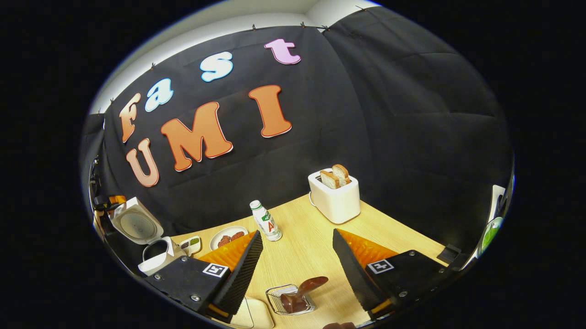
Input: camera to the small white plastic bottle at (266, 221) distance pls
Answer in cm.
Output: 45.8 cm.
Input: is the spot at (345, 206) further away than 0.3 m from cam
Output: Yes.
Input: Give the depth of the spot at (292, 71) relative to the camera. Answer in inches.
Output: 25.9 in.
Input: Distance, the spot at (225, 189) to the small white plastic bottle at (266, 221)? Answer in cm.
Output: 39.7 cm.
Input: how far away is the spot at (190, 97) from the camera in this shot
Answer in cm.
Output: 54.0 cm.
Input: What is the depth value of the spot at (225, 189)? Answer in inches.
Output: 28.6 in.
